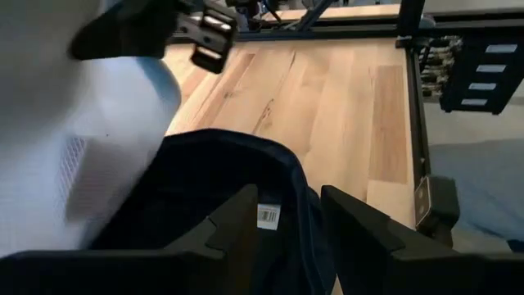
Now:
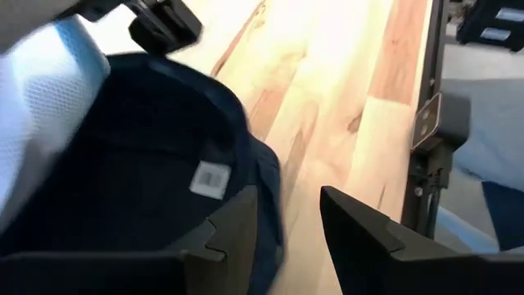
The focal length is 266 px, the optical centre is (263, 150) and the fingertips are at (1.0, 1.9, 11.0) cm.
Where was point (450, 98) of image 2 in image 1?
[437, 182]
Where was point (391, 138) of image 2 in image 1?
[396, 217]
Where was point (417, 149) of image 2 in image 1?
[420, 226]
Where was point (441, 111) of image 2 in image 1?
[431, 195]
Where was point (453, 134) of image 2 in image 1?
[447, 213]
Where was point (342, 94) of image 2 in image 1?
[346, 181]
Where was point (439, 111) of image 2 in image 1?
[429, 195]
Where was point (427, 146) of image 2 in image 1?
[428, 223]
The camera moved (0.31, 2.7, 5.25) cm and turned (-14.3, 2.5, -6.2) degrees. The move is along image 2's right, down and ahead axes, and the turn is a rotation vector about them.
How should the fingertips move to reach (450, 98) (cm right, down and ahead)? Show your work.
Same point in image 1: (437, 182)
Lens distortion: small
With the camera's turn undone = (437, 182) rotated by (14.3, -2.5, 6.2) degrees = (419, 133)
Disparity in y = 133 − 98 = 35 px
Pixels from centre = 133 − 150 = -17 px
Depth = (focal length × move down − pixels from centre × move ahead) ÷ disparity = (266 × 2.7 − (-17) × 5.25) ÷ 35 = (718.2 − (-89.25)) ÷ 35 = 807.45 ÷ 35 = 23.1 cm
Right of the camera ≈ 16.4 cm
Down from the camera ≈ -4.5 cm
Offset = (right, down, depth) − fingertips = (16.4, -4.5, 23.1) − (1.0, 1.9, 11.0) = (15.4, -6.4, 12.1) cm
Would closing now pinch that exact spot? no
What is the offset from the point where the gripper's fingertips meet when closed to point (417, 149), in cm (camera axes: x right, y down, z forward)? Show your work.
Same point in image 1: (420, 226)
Lens distortion: small
With the camera's turn undone = (420, 226) rotated by (14.3, -2.5, 6.2) degrees = (393, 171)
Disparity in x = 393 − 417 = -24 px
Pixels from centre = 393 − 263 = 130 px
Depth = (focal length × move right − pixels from centre × move ahead) ÷ disparity = (266 × 0.31 − 130 × 5.25) ÷ (-24) = (82.46 − 682.5) ÷ (-24) = -600.04 ÷ (-24) = 25.0 cm
Right of the camera = (x − centre x) × depth ÷ focal length = (417 − 263) × 25.0 ÷ 266 = 14.5 cm
Down from the camera = (y − centre y) × depth ÷ focal length = (149 − 150) × 25.0 ÷ 266 = -0.1 cm
Offset = (right, down, depth) − fingertips = (14.5, -0.1, 25.0) − (1.0, 1.9, 11.0) = (13.5, -2.0, 14.0) cm
Would closing now pinch that exact spot? no
